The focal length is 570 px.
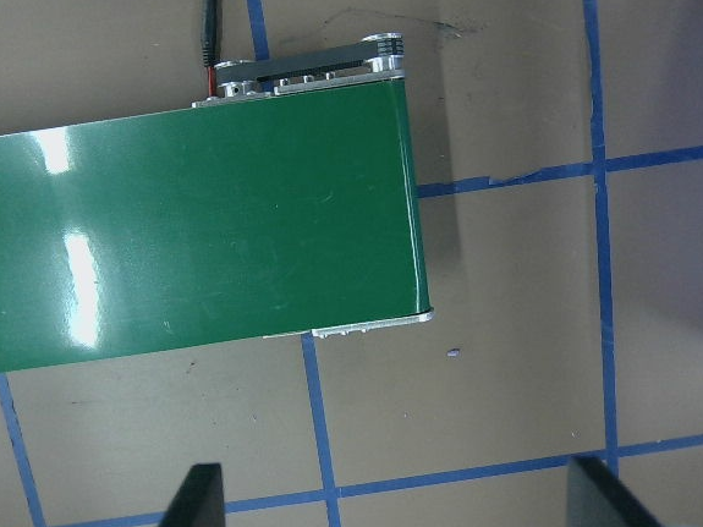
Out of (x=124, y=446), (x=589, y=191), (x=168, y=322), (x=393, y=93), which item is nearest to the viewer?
(x=393, y=93)

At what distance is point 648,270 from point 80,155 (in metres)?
0.42

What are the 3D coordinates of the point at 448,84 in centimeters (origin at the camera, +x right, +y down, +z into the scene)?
(7.1, -13.1, 41.3)

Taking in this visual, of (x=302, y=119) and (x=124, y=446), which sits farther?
(x=124, y=446)

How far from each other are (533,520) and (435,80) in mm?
375

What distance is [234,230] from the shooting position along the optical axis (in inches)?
14.33

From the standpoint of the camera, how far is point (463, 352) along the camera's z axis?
454 millimetres

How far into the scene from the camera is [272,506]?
478mm

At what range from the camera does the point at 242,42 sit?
40.4cm

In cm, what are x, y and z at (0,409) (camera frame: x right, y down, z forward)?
(-28.2, 11.7, 45.4)

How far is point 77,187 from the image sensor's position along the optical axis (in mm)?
358

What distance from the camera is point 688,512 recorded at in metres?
0.49

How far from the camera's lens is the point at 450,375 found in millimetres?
458

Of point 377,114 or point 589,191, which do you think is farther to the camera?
point 589,191

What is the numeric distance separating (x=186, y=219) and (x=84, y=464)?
9.70 inches

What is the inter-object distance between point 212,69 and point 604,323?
0.36 meters

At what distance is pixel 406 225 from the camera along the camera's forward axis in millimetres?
366

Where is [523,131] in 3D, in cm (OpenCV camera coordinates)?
(12.9, -9.9, 42.1)

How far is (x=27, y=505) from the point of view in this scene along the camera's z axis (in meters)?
0.47

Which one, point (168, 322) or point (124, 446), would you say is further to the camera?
point (124, 446)

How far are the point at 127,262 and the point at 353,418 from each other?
21.7 cm

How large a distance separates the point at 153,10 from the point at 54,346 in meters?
0.24

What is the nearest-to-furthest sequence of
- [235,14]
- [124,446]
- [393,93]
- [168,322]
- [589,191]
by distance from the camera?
[393,93] → [168,322] → [235,14] → [589,191] → [124,446]
